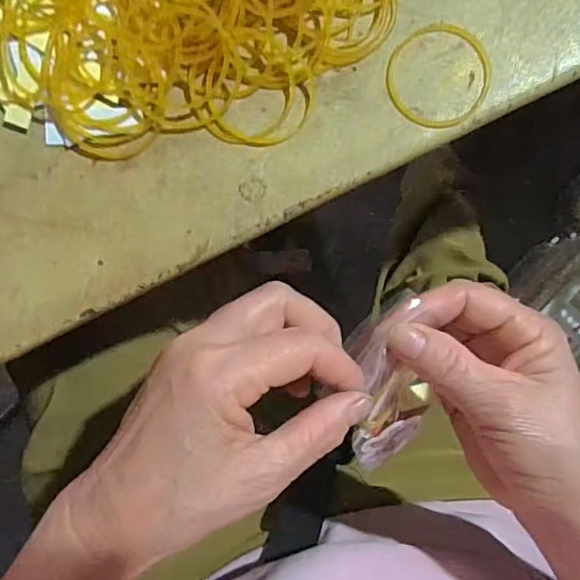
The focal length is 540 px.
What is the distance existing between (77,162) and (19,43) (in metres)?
0.056

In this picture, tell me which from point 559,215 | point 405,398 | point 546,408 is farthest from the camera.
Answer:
point 559,215

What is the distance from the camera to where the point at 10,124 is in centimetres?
26.4

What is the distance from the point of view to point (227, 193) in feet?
0.858

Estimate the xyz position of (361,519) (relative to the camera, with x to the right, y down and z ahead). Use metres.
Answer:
(0.070, 0.221, 0.505)

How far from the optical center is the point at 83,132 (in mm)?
261

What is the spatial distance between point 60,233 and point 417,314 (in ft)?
0.555

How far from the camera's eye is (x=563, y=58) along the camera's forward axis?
26.0cm

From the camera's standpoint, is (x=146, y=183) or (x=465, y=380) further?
(x=146, y=183)

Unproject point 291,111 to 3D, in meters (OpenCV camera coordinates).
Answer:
(0.001, -0.084, 0.263)

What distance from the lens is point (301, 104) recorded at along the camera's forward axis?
26.3 centimetres

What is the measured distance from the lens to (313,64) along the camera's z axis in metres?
0.262

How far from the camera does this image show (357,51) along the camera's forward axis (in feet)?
0.865

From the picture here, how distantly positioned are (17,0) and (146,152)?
83 millimetres

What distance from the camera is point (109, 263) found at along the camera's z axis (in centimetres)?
26.0

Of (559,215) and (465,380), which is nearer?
(465,380)

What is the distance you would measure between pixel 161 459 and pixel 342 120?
17.1 centimetres

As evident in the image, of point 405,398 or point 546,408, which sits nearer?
point 546,408

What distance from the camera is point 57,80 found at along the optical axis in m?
0.258

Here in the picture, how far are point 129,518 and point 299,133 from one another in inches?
7.18

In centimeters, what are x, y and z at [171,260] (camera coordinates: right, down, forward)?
(-5.4, -1.3, 26.0)

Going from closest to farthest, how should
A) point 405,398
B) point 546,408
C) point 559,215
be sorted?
point 546,408 → point 405,398 → point 559,215

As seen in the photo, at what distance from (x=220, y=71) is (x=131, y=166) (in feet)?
0.197
